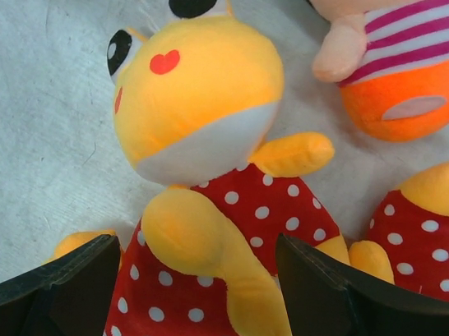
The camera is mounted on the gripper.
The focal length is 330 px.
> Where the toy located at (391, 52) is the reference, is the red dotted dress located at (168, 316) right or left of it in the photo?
left
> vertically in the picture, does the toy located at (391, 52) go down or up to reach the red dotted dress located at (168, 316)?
down
